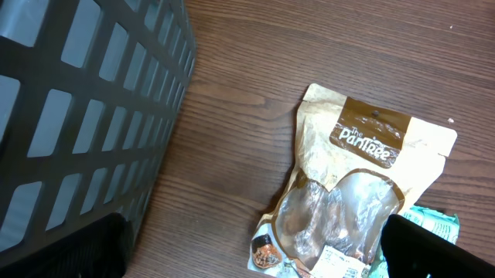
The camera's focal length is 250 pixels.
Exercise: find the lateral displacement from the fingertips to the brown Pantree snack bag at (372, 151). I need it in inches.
5.1 right
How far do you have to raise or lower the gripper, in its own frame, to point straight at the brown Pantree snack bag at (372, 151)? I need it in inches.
2.1 down
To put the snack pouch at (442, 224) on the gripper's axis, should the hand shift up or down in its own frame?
down
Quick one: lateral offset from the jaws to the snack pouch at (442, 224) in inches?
8.1 right
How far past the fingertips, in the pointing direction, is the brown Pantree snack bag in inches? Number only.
6.3
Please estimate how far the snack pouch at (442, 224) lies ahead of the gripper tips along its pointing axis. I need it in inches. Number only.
5.0
